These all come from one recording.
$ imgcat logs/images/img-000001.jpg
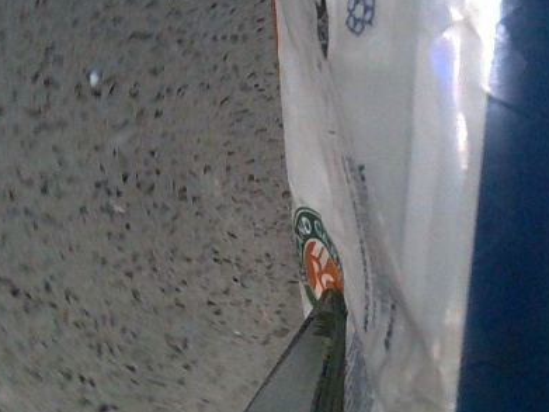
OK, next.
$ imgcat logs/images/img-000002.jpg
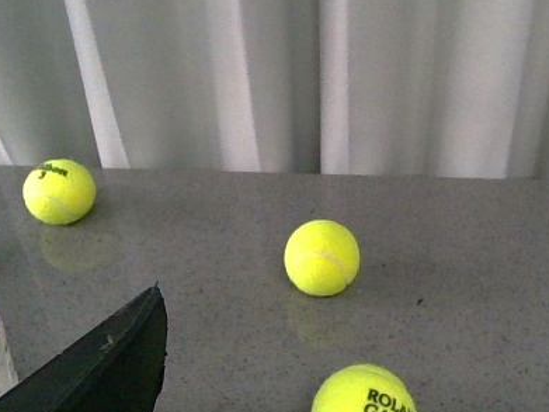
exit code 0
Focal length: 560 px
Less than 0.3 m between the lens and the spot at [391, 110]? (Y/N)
N
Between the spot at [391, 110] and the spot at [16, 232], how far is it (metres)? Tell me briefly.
Around 0.440 m, point to point.
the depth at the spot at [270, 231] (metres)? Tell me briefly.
The camera is 0.602 m from the spot at [270, 231].
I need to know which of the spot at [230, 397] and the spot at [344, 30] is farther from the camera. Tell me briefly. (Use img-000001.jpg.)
I think the spot at [230, 397].
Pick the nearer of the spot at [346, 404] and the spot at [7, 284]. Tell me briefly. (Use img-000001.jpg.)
It looks like the spot at [346, 404] is nearer.
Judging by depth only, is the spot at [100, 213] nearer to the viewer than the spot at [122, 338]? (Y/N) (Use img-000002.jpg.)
N
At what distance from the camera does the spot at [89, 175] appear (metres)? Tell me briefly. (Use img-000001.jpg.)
It's about 0.134 m away.
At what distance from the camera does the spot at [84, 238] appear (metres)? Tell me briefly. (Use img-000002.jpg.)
0.608 m, roughly.
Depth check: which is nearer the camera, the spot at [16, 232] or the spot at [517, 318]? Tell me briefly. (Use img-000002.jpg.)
The spot at [517, 318] is closest.
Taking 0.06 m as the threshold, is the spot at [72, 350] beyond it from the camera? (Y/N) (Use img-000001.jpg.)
Y
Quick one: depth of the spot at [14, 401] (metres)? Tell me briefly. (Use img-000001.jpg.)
I'd estimate 0.134 m.
